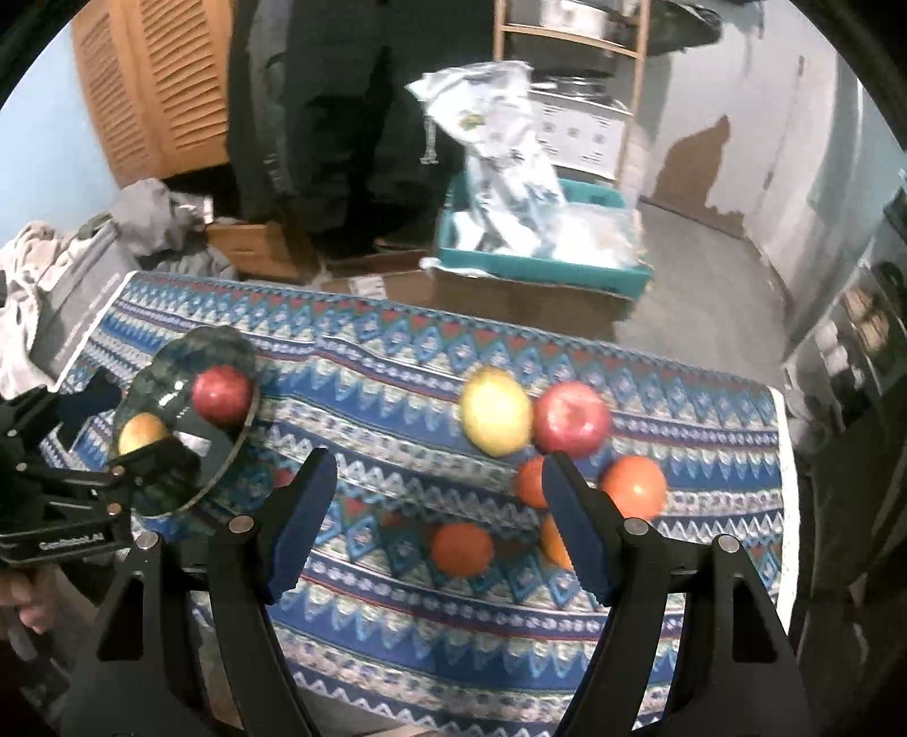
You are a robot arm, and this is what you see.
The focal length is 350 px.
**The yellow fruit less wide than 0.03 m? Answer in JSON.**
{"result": false}

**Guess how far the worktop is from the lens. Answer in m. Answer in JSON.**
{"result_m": 0.227}

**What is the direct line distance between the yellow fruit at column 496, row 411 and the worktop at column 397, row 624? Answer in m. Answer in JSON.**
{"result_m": 0.199}

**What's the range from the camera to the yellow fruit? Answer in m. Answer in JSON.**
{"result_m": 0.284}

